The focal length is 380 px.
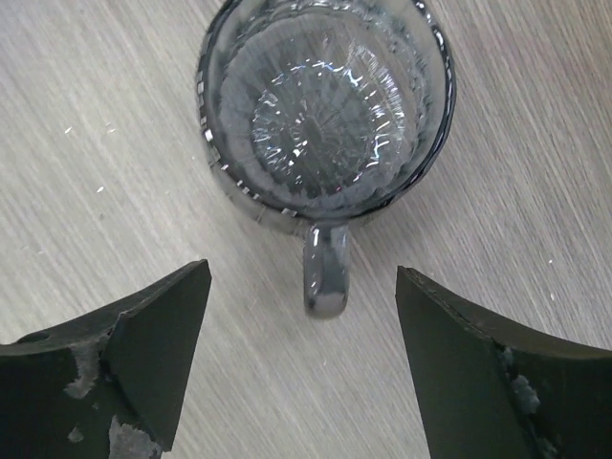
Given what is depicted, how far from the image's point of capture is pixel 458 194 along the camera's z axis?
0.689ft

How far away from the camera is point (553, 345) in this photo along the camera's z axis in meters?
0.071

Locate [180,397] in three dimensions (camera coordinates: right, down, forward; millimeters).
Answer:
(-42, 55, 122)

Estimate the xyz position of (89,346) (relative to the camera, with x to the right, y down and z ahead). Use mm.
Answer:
(-42, 22, 71)

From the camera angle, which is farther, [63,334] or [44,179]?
[44,179]

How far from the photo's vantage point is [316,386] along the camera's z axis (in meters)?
0.224

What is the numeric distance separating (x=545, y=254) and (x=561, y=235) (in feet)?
0.047

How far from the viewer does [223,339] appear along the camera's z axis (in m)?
0.217

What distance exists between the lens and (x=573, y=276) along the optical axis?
220mm

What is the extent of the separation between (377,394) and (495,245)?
11.3 cm

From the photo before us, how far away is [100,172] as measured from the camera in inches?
7.92

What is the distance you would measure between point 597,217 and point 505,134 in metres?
0.075

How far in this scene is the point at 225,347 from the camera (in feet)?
0.716

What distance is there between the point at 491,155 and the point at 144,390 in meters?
0.201

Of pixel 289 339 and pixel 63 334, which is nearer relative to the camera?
pixel 63 334

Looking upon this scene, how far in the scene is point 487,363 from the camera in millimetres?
76

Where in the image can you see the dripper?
(324, 105)
